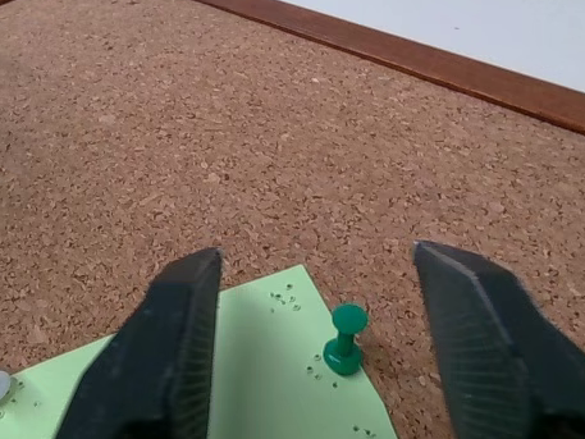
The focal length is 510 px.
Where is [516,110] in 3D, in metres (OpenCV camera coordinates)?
(0.069, -0.034, 0.157)

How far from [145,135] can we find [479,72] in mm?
113

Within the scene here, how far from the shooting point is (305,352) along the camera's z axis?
105 millimetres

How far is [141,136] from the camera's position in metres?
0.162

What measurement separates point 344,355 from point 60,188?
0.099 metres

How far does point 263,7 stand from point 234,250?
13.8cm

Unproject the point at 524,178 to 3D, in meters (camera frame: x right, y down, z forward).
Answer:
(0.062, -0.011, 0.137)

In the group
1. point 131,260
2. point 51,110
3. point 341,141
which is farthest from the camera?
point 51,110

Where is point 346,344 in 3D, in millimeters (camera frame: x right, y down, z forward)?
(10, 24, 97)

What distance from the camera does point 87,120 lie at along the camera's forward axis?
171mm

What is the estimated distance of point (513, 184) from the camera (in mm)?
135

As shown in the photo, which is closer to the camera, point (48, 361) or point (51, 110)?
point (48, 361)

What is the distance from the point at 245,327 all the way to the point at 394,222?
0.153ft

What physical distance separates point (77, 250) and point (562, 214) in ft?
0.404

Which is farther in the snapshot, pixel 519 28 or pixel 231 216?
pixel 519 28

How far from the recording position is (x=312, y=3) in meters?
0.243

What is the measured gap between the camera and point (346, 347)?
0.098 metres

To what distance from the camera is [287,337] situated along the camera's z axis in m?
0.108

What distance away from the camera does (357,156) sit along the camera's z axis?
5.79 inches

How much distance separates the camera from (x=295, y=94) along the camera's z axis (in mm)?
173

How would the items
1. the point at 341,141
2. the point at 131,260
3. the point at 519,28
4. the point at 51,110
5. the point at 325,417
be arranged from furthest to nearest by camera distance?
the point at 519,28
the point at 51,110
the point at 341,141
the point at 131,260
the point at 325,417

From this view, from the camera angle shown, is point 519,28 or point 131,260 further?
point 519,28

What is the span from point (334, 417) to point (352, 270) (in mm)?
35
